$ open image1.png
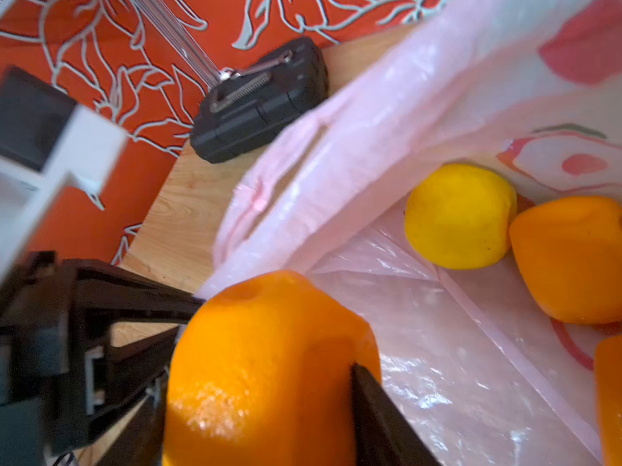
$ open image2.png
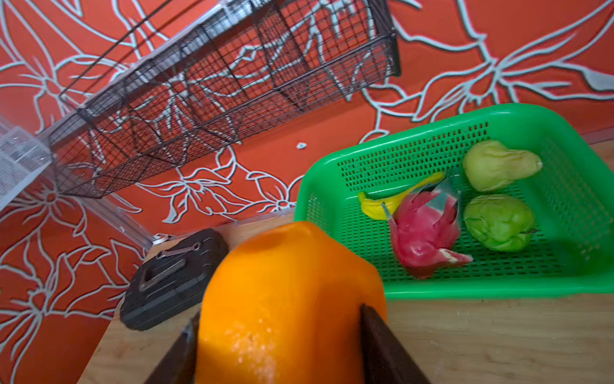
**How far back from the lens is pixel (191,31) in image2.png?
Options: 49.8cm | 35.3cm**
35.3cm

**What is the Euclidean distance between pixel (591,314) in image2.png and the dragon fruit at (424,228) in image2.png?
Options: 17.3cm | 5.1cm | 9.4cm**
17.3cm

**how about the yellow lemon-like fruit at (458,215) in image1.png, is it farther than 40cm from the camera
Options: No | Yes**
No

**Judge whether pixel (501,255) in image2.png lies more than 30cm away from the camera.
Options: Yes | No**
Yes

